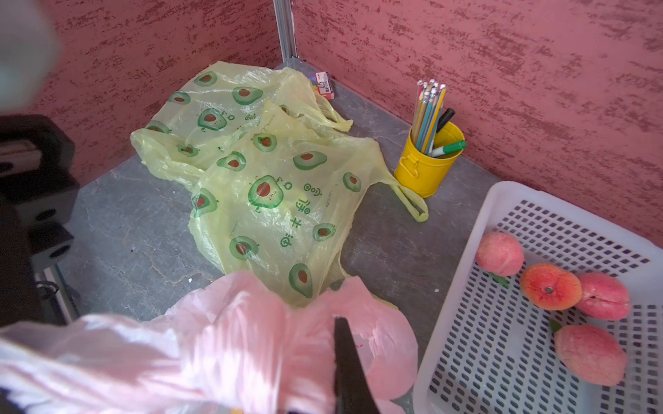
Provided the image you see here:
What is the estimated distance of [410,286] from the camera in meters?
0.40

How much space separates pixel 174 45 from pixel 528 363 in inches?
33.87

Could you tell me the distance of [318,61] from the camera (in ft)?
2.29

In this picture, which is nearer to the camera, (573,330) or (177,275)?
(573,330)

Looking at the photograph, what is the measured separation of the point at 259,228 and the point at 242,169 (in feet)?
0.35

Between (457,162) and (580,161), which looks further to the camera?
(457,162)

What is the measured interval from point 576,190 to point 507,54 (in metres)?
0.27

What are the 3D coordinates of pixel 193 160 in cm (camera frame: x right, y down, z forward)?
(-26.9, -7.9, 46.6)

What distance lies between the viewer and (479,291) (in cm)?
38.5

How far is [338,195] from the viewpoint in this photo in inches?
17.11

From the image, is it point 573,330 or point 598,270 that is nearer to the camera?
point 573,330

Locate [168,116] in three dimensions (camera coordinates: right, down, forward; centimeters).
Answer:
(-35.4, -18.0, 51.8)

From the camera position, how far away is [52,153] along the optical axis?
3.50 inches

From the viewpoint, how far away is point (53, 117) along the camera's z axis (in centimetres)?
44.1

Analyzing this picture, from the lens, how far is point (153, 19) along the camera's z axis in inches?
18.52

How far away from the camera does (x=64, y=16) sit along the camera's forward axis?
0.39m

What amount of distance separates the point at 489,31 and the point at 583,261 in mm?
373

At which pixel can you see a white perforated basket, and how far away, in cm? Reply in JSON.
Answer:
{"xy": [466, 251], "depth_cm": 31.6}
